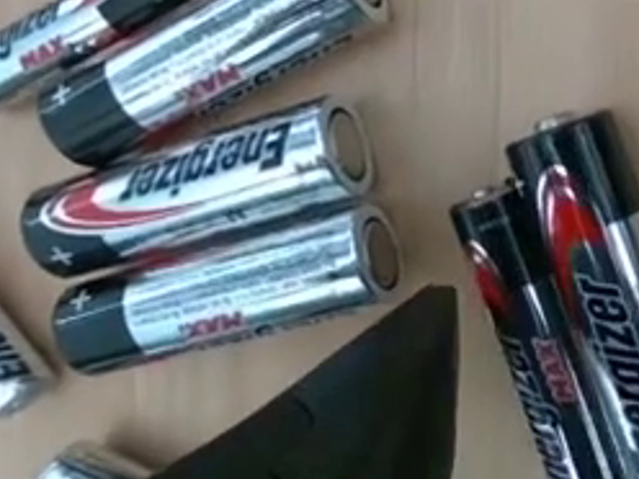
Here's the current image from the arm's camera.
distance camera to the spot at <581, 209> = 0.091 metres
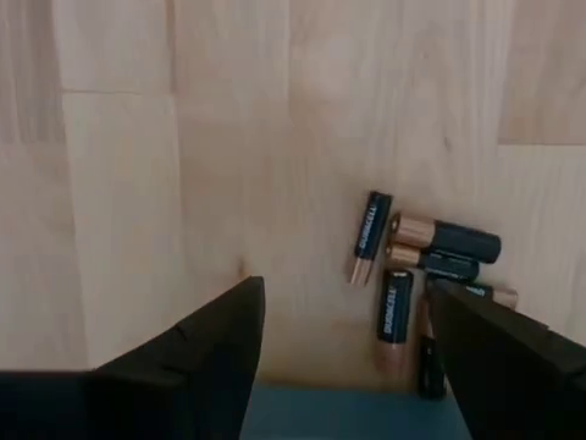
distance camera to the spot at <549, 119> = 0.171 metres
